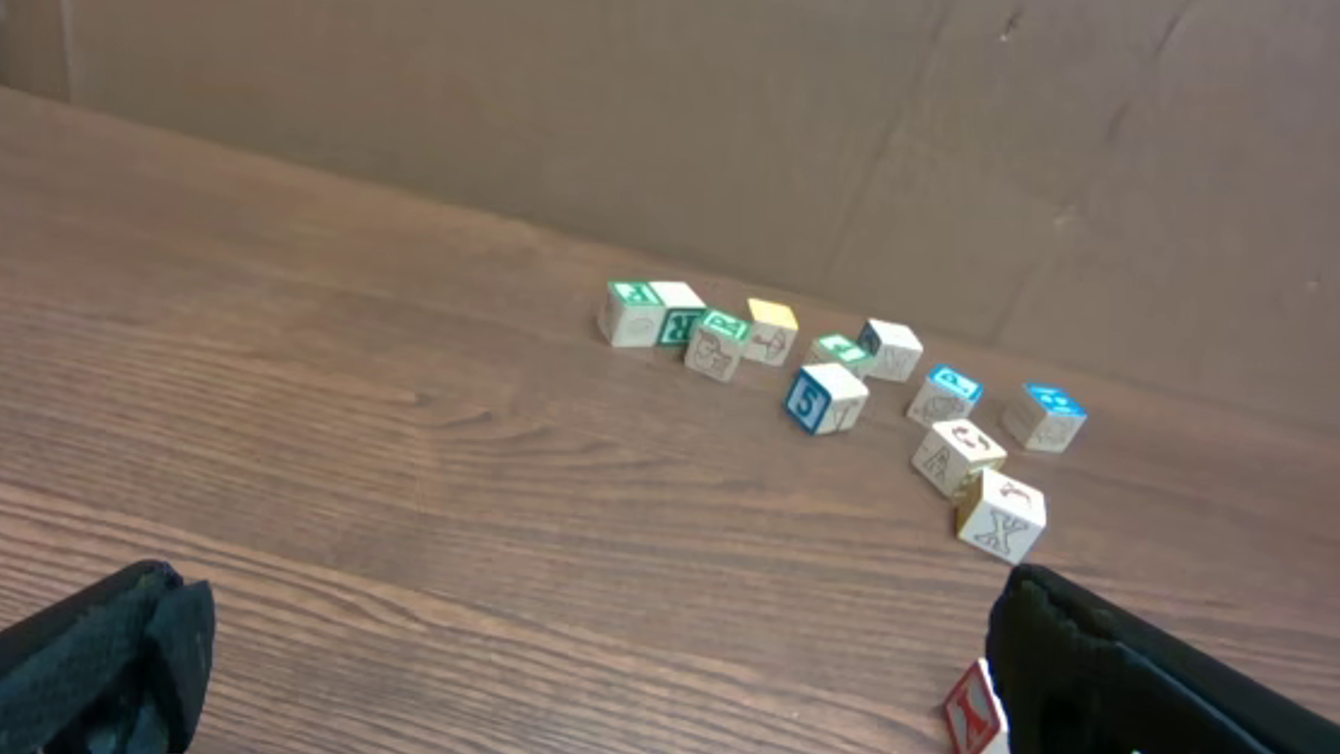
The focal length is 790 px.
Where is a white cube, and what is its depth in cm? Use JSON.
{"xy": [998, 519], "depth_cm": 38.8}
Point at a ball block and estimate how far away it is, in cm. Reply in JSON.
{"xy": [1042, 417], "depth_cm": 48.9}
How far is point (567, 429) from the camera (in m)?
0.407
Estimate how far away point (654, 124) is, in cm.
59.0
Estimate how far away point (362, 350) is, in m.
0.424
